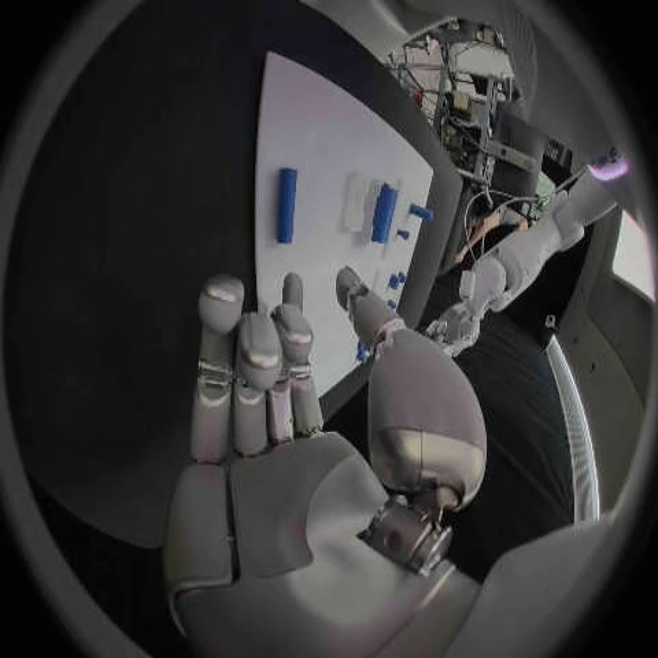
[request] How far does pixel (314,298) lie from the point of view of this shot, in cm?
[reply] 23.3cm
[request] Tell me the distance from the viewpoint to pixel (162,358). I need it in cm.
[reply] 12.9cm
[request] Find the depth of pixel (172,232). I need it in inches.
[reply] 3.9in
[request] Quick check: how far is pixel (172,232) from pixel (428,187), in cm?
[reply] 45.6cm
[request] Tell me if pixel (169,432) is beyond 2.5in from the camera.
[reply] yes
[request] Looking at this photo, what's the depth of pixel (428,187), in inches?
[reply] 13.0in
